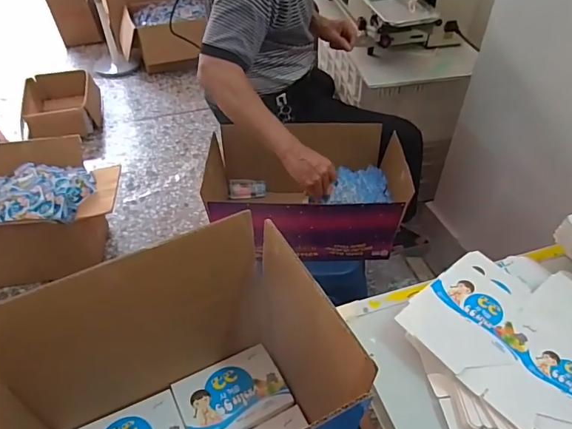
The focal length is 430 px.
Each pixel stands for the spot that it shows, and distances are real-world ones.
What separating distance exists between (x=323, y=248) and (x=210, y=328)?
48.1 centimetres

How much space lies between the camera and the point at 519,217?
120.6 centimetres

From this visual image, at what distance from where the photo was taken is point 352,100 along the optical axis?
1.463 m

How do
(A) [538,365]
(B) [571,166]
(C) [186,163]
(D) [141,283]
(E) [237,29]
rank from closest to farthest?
1. (D) [141,283]
2. (A) [538,365]
3. (E) [237,29]
4. (B) [571,166]
5. (C) [186,163]

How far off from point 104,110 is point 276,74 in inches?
63.58

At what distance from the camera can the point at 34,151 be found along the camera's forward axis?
5.055 ft

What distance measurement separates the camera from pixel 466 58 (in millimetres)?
1337

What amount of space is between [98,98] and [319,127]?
1664 mm

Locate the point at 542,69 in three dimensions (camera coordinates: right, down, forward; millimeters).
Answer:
(613, -347, 1046)

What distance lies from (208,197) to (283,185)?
1.096ft

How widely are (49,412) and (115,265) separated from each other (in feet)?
0.718

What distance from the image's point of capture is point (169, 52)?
8.516 ft

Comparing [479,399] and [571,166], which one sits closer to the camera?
[479,399]

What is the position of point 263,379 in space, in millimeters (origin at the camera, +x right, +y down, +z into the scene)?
(-32, 229, 588)

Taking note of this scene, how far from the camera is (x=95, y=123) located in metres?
2.237

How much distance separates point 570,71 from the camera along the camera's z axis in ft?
3.178

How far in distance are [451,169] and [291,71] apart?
0.658 m

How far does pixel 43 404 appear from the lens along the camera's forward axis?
0.487m

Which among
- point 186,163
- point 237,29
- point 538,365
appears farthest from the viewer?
point 186,163

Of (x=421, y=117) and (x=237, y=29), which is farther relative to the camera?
(x=421, y=117)

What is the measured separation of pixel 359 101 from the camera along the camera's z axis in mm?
1420

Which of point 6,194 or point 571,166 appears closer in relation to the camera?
point 571,166

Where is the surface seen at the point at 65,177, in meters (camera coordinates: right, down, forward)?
(-0.730, -0.121, 1.430)
